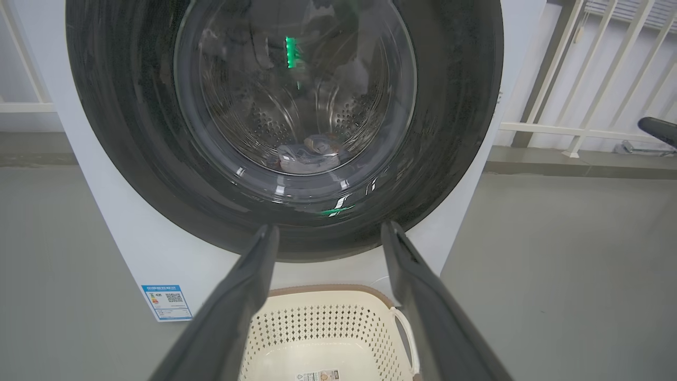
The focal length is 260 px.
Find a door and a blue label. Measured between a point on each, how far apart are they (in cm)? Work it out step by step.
Door: at (122, 132), depth ≈ 28.0 cm
Blue label: at (166, 302), depth ≈ 47.4 cm
Difference in the image plane ≈ 29.1 cm
Depth difference = 47.4 − 28.0 = 19.4 cm
Distance = √(difference in the image plane² + depth difference²) = √(29.1² + 19.4²) = 35.0 cm
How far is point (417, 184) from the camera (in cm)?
36.7
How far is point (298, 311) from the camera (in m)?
0.479
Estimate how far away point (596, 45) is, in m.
1.046
